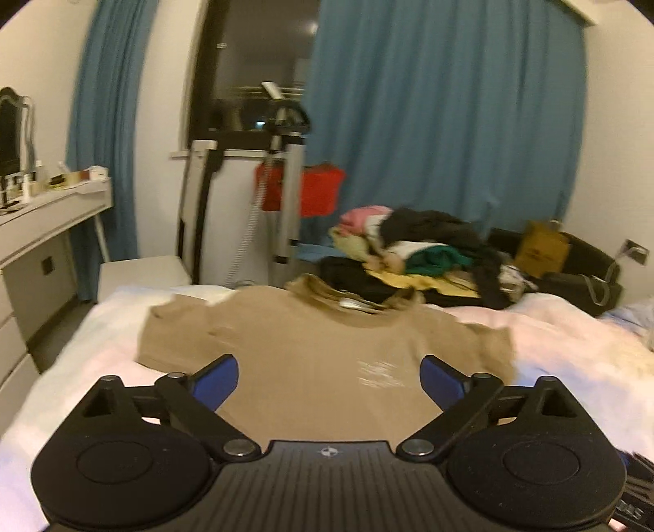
Tell me the distance from the camera to the tan T-shirt at (311, 360). Don't use digits.
=> forty-four centimetres
what is distance of the bedcover at (572, 340) to the camera
Don't use digits.
=> fifty-six centimetres
What depth does the camera see the curtains at (442, 115) at? Don't use digits.
=> one hundred thirty centimetres
How far off is the spot at pixel (128, 210) from whoever took this picture? Don't use digits.
=> one hundred forty-two centimetres
Please determine how far apart the curtains at (442, 115) and the tan T-shirt at (311, 360) are. Don't use digits.
=> one hundred forty-four centimetres
Figure out the depth difference between the spot at pixel (220, 75) and the closer spot at pixel (374, 35)
Don't use digits.
=> twenty-three centimetres
From the camera, how far is the spot at pixel (461, 266)? Don't use digits.
=> one hundred twenty-three centimetres
how far away is the spot at pixel (522, 376) from the camera in this shot
Don't use digits.
=> forty-eight centimetres
